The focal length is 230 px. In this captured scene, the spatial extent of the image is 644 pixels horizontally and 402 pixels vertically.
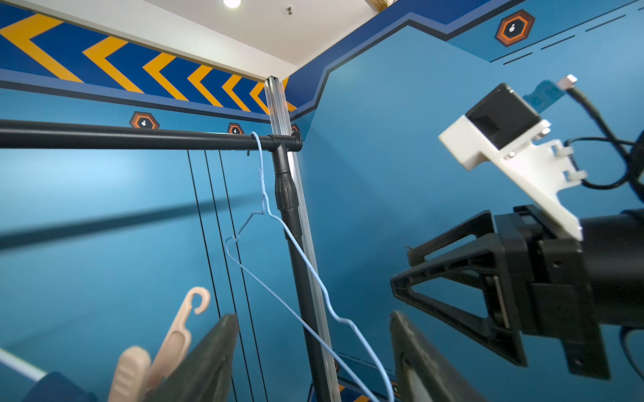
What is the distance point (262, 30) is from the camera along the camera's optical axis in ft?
6.73

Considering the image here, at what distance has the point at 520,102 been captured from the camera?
0.14 metres

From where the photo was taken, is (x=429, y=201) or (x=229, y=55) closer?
(x=429, y=201)

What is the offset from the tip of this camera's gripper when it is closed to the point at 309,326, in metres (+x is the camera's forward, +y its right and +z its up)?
(0.241, -0.009, -0.130)

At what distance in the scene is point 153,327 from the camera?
15.77 inches

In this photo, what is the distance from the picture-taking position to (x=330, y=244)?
2.117ft

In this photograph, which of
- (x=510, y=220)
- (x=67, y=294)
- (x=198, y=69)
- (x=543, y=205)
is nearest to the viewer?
(x=543, y=205)

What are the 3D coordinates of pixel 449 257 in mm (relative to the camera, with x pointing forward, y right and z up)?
(152, 90, -38)

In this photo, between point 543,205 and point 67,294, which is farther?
point 67,294

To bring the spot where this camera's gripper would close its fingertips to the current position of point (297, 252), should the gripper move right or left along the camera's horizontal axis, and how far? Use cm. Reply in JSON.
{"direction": "left", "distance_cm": 2.7}

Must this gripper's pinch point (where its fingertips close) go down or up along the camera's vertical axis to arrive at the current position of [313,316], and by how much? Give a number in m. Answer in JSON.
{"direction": "down", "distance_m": 0.119}

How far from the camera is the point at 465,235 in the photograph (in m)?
0.20

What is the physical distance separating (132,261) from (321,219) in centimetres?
42.7

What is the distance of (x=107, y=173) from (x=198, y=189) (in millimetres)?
150

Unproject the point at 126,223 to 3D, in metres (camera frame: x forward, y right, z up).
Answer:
(0.391, -0.326, -0.042)

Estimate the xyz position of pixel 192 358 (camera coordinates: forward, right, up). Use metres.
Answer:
(0.067, -0.036, -0.045)

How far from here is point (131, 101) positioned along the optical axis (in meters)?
0.42

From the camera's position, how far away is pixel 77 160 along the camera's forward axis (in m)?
0.35

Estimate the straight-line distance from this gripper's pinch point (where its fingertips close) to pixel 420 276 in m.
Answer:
0.10

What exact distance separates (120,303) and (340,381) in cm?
62.6

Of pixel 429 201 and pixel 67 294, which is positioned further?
pixel 429 201

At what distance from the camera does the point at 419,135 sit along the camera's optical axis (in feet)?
1.53

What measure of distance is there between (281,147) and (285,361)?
0.57 metres

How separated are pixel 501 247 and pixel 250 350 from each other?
58.1 centimetres

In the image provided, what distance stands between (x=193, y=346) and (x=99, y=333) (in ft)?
0.52

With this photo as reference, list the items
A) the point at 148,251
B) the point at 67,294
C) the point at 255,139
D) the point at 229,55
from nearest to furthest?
1. the point at 255,139
2. the point at 67,294
3. the point at 148,251
4. the point at 229,55

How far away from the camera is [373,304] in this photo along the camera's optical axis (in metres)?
0.58
